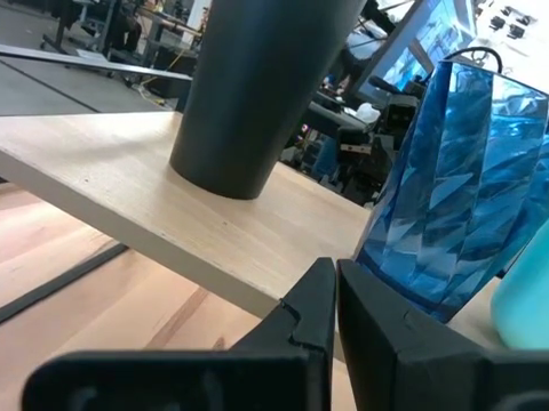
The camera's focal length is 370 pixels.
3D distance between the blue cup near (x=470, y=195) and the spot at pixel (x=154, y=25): 141.2 inches
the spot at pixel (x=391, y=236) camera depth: 7.4 inches
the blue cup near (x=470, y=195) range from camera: 6.4 inches
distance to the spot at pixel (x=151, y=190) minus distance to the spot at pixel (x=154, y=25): -118.9 inches
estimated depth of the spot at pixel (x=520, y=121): 5.8 inches
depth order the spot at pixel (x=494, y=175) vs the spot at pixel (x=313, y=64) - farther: the spot at pixel (x=313, y=64)
